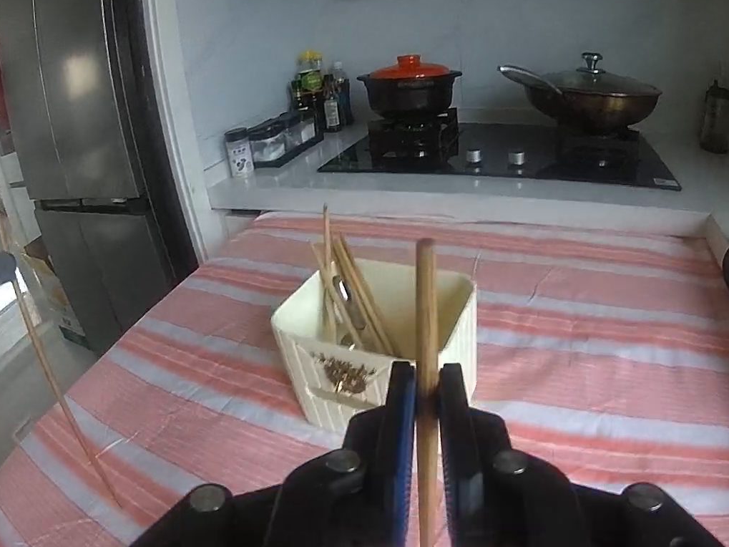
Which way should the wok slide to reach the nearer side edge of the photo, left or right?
right
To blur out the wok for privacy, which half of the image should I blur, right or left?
right
